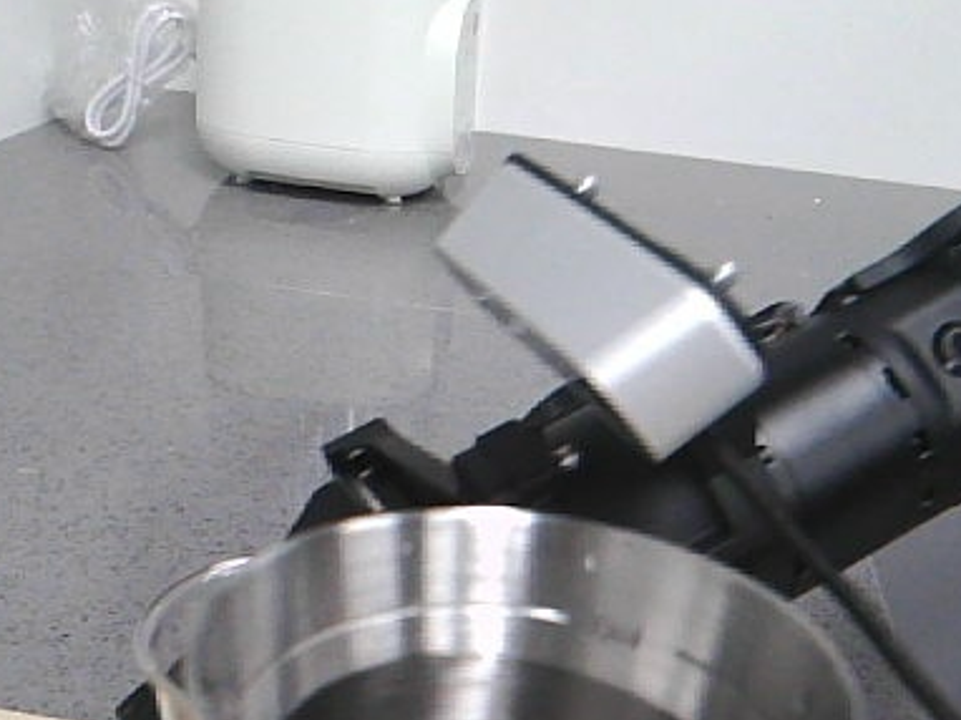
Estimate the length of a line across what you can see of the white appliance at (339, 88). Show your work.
Physical size ≈ 20.7 cm
Edge pixels: (197, 88), (474, 88)
Apparent size = 474 - 197 = 277 px
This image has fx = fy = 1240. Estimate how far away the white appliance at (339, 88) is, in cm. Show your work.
Distance = focal length × physical size / apparent size = 1240 × 20.7 / 277 = 92.7 cm
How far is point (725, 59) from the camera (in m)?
1.20
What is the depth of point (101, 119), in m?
1.00
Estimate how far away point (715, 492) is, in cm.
26.2
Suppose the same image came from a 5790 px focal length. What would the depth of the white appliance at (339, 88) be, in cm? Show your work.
Distance = focal length × physical size / apparent size = 5790 × 20.7 / 277 = 432.7 cm
